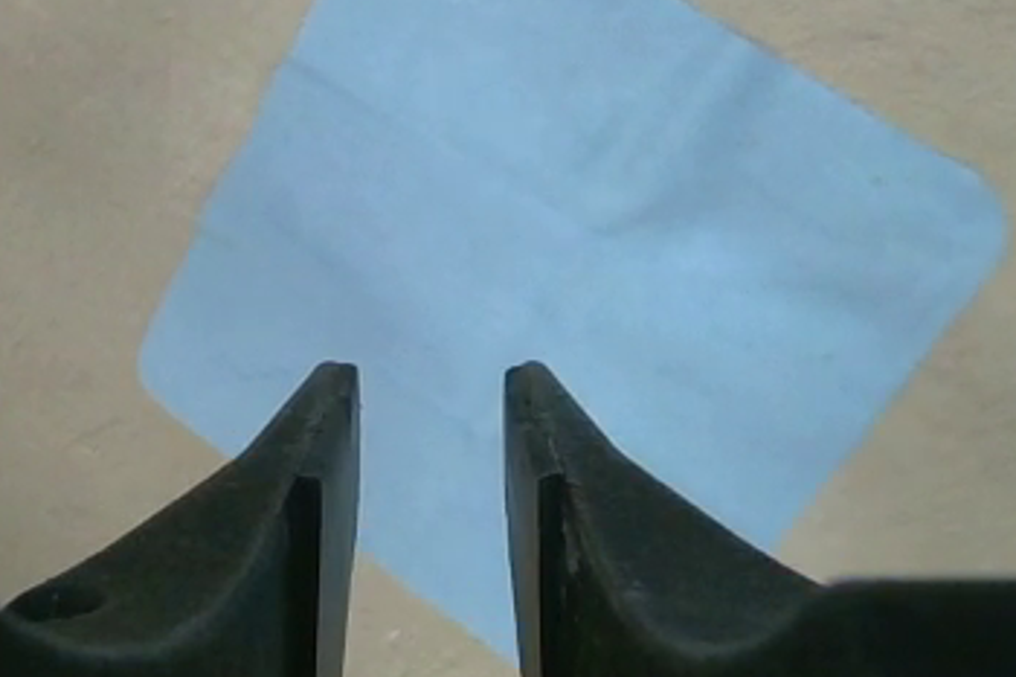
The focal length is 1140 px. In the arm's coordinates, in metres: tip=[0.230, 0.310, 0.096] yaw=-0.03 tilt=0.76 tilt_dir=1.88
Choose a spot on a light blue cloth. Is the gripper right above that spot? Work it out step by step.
Light blue cloth: pixel (515, 155)
Where the gripper would land: (559, 268)
Gap right in the picture ≈ -0.009 m
Gap up in the picture ≈ 0.023 m
Picture right, in the arm's axes = (cos(yaw), sin(yaw)) = (cos(-0.03), sin(-0.03)) = (1.000, -0.030)
Picture up, in the arm's axes = (-sin(yaw), cos(yaw)) = (0.030, 1.000)
Move = gap right × picture right + gap up × picture up = -0.009 × (1.000, -0.030) + 0.023 × (0.030, 1.000) = (-0.008, 0.023) m
Target = tip + move = (0.230, 0.310) + (-0.008, 0.023) = (0.222, 0.333) m
Distance to move = √((-0.008)² + 0.023²) = 0.024 m
Lined up (within 0.02 m)? 0.024 ≥ 0.02, so no
